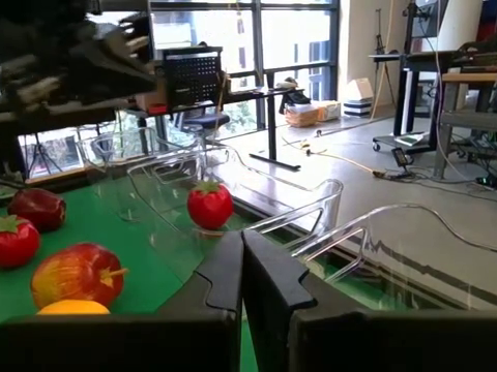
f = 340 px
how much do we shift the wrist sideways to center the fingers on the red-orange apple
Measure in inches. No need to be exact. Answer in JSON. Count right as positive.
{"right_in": -5}
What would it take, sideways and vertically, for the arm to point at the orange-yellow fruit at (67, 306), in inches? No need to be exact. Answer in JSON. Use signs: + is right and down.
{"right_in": -5, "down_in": 5}
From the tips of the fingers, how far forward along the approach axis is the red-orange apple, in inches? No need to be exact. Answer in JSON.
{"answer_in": 7}
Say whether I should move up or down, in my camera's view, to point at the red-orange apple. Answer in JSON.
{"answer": "down"}
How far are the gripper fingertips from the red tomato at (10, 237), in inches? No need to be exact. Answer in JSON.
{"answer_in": 17}
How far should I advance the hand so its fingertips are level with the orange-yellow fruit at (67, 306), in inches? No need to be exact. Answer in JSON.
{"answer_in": 5}
